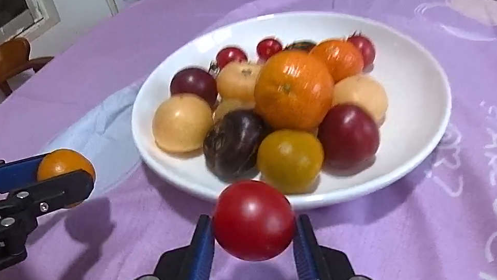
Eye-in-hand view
the small orange @ 293,89 breadth: 4.7 cm
the small orange @ 293,89 depth estimate: 17.5 cm
which nearer the red tomato @ 252,220 vs the plate: The red tomato
width of the red tomato @ 252,220: 2.9 cm
